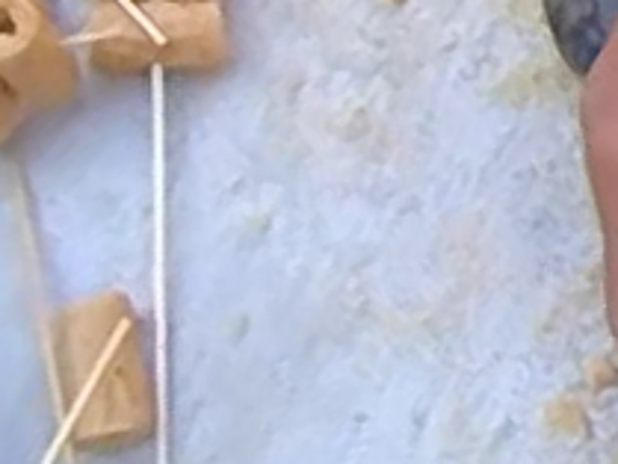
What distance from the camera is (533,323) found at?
46.1cm

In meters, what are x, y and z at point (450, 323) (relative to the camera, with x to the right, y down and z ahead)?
(0.038, 0.024, 0.463)

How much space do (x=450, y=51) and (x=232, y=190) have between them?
73mm

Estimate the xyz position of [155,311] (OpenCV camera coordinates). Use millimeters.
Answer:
(-41, 21, 468)

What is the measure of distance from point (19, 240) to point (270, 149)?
7.2 centimetres

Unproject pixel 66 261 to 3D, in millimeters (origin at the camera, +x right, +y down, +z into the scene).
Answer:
(-65, 8, 474)

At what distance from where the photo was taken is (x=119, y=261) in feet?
1.552

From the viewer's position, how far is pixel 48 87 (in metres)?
0.473

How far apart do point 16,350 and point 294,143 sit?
0.093 metres

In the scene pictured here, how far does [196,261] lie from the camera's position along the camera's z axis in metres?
0.473

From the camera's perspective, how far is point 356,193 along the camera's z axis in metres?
0.476

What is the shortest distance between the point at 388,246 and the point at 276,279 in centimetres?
3.1

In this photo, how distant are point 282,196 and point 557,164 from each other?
7.6 centimetres

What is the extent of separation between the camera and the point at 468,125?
1.578ft

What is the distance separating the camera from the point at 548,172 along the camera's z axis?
47.5 centimetres

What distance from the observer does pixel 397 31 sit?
0.490 m

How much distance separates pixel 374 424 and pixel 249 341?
0.040 metres

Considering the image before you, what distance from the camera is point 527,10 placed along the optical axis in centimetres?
48.8
